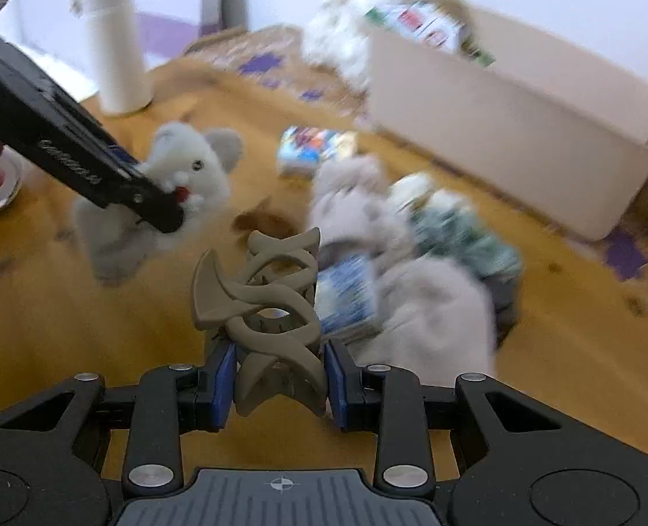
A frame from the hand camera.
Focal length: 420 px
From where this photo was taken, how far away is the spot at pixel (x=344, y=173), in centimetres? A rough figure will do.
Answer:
About 29 cm.
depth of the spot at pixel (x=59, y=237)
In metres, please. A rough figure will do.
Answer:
It's about 0.32 m away.
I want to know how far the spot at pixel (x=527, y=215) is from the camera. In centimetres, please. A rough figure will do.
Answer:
It's 36 cm away.
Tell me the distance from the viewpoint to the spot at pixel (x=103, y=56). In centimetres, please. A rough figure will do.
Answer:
Depth: 39 cm.
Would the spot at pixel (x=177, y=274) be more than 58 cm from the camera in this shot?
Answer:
No
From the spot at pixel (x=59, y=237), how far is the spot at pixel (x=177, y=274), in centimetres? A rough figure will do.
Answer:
roughly 12 cm
